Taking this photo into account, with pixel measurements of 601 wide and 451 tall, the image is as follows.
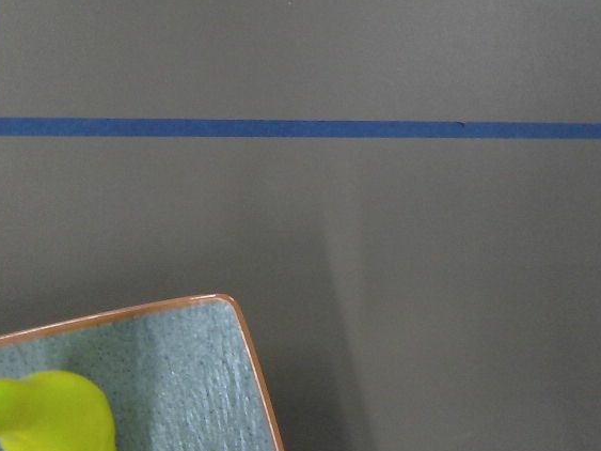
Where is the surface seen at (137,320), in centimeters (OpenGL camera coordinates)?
(-6.6, -3.8, -20.2)

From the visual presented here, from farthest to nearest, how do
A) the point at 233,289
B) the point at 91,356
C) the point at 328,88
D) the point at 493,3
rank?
the point at 493,3 > the point at 328,88 > the point at 233,289 > the point at 91,356

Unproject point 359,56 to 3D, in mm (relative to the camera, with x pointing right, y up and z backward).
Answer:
(35, 101, -297)

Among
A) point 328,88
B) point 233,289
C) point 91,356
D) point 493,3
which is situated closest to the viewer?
point 91,356

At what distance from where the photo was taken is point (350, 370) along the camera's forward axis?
27.0 centimetres

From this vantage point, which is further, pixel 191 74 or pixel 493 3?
pixel 493 3

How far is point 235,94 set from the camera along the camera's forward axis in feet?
0.933

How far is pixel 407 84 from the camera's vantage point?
11.73 inches

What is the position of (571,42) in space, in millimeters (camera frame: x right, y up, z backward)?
(174, 118, -316)

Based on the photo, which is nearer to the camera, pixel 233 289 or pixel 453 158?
pixel 233 289

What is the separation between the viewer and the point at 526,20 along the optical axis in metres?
0.315

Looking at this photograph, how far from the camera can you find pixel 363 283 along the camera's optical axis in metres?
0.278

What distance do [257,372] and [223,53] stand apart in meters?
0.181

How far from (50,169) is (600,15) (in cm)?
35.0

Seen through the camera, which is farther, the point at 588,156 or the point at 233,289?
the point at 588,156

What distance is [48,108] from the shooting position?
27.1 cm

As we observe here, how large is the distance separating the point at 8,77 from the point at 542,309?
0.327 metres

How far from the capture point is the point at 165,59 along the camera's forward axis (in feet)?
0.926

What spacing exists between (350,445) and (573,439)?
13.2 cm

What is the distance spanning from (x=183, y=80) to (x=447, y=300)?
195 mm

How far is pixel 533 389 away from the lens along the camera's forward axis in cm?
28.1

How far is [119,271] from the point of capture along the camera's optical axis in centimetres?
26.3

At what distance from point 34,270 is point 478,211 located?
0.247 meters
